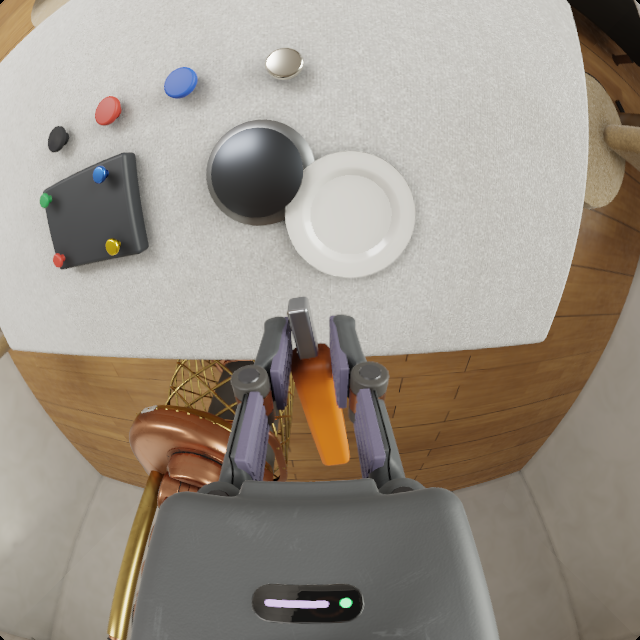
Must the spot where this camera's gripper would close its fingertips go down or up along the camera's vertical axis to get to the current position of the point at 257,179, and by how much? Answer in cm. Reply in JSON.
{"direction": "up", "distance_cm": 18.7}

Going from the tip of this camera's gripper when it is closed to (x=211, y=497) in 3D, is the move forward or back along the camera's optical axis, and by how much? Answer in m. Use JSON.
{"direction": "back", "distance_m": 0.087}

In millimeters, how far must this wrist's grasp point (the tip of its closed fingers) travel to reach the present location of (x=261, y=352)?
29

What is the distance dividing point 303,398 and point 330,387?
17 millimetres

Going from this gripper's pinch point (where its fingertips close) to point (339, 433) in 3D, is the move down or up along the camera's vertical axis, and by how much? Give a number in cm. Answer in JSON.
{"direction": "down", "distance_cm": 5.8}

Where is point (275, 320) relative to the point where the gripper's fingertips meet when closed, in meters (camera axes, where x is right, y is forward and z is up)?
(-0.018, 0.000, 0.015)

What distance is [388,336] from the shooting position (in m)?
0.46

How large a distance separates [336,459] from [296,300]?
0.420 ft

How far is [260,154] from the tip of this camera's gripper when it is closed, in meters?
0.27

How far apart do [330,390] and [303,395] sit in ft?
0.05

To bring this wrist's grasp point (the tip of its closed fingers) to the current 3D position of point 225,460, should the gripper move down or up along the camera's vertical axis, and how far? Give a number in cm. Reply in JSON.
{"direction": "down", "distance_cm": 3.0}

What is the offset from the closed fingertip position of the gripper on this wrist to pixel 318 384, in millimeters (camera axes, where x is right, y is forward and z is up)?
(4, 3, -18)

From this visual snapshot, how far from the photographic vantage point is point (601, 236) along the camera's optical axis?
1060 millimetres

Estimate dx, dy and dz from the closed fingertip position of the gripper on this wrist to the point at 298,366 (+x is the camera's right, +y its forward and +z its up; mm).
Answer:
(-6, -1, -8)

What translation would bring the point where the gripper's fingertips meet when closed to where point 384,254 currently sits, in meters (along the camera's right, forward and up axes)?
(0.097, 0.237, 0.109)

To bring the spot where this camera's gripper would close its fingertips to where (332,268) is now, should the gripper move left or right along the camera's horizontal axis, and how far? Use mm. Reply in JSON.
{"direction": "right", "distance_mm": 23}

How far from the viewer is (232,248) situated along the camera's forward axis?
1.228ft

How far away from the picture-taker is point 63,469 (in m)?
1.95

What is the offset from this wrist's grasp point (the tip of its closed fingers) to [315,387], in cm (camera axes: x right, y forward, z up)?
(0.2, 0.4, -2.0)

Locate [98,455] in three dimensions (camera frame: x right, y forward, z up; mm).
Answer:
(-2765, 2276, -1691)
